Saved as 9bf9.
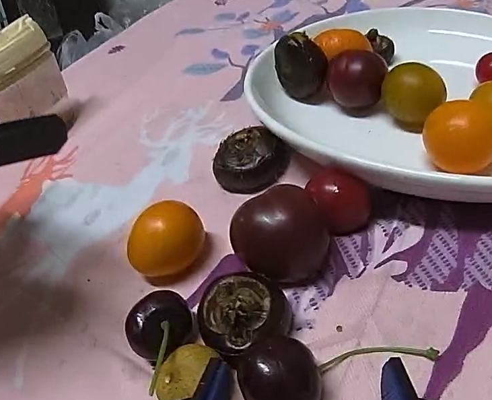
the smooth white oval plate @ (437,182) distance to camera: 6.0 inches
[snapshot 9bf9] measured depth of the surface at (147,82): 16.0 inches
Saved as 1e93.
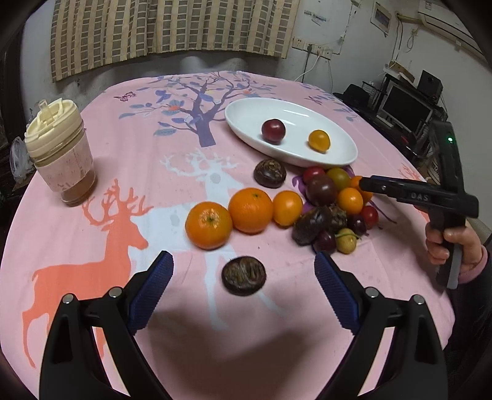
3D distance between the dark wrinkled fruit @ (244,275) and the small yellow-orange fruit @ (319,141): 10.3 inches
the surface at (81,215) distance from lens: 6.6 inches
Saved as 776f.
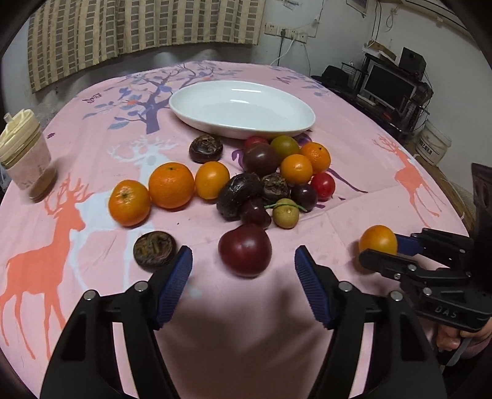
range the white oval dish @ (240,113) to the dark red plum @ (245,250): 10.4 inches
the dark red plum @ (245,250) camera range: 4.9 inches
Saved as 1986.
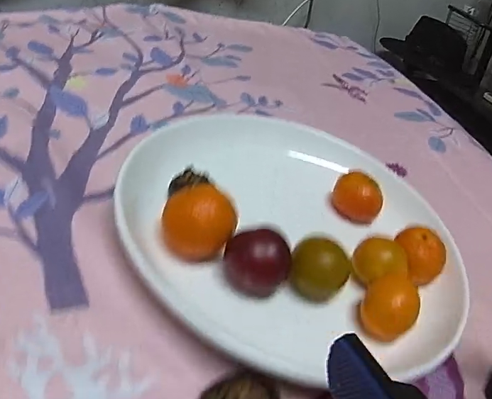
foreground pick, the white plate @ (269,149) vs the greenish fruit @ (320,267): The greenish fruit
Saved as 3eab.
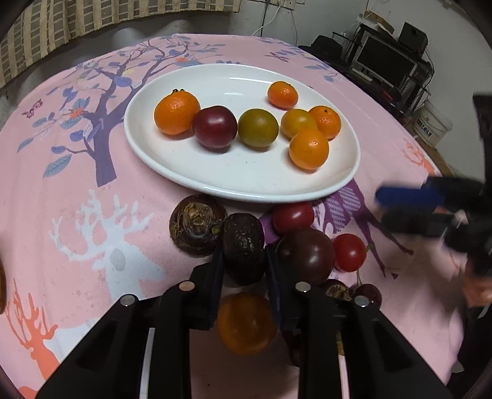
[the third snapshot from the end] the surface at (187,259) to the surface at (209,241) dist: 2.0 inches
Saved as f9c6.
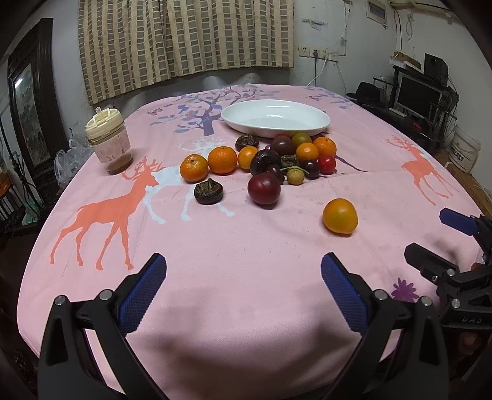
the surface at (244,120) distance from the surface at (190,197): 11.0 inches
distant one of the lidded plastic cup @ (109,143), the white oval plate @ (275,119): The white oval plate
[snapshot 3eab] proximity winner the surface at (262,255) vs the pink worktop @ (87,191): The surface at (262,255)
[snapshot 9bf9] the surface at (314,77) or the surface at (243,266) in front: The surface at (243,266)
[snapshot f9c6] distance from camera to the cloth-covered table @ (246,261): 6.9 inches
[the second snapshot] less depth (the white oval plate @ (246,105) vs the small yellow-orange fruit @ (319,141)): The small yellow-orange fruit
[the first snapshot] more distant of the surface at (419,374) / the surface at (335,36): The surface at (335,36)
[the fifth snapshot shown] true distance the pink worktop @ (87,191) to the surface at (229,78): 9.5 inches
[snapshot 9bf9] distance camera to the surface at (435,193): 6.5 inches
